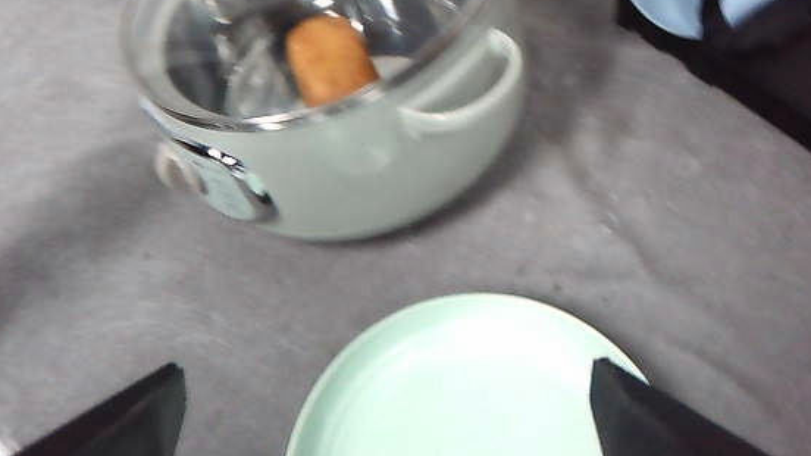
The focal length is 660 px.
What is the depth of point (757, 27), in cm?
43.9
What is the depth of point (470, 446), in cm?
35.7
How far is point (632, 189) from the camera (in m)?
0.422
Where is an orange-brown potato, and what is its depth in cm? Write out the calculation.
Location: (329, 56)
Endpoints: (293, 71), (363, 42)
Apparent size = √((363 − 293)² + (71 − 42)²) = 76 px
Actual size ≈ 4.9 cm
Depth = focal length × actual size / apparent size = 660 × 4.9 / 76 = 42.6 cm
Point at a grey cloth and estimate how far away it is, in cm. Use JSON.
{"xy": [645, 206], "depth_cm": 41.3}
